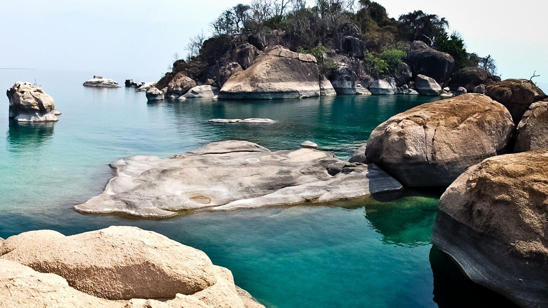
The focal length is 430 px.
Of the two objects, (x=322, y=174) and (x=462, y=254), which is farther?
(x=322, y=174)

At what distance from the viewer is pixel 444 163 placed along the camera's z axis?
15.5 m

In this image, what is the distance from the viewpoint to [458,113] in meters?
16.0

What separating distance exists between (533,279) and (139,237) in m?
7.56

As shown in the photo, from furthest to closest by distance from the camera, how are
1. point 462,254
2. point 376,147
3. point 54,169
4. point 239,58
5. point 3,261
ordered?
point 239,58 → point 54,169 → point 376,147 → point 462,254 → point 3,261

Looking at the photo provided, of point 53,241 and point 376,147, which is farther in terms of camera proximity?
point 376,147

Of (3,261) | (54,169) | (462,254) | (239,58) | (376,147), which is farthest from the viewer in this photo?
(239,58)

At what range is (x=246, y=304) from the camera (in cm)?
845

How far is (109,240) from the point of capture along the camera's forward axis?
245 inches

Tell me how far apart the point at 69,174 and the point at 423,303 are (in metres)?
16.1

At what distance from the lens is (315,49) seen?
71.8 metres

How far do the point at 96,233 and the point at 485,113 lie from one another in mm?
14714

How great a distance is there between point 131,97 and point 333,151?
5579 cm

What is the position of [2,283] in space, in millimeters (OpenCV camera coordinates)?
(-3131, 1499, 4926)

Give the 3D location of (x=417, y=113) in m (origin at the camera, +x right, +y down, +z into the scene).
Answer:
(5.46, -1.56, 16.23)

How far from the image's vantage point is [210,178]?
16906 mm

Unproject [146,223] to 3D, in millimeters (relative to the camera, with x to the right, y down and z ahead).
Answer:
(-3987, 2188, 13398)

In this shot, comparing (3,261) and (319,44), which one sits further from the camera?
(319,44)

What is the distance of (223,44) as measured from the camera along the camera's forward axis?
244ft

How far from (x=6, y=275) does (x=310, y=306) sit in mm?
5973

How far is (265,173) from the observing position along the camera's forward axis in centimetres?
1738

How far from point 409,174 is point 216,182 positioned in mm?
7359

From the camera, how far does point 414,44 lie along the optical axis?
79.0 metres
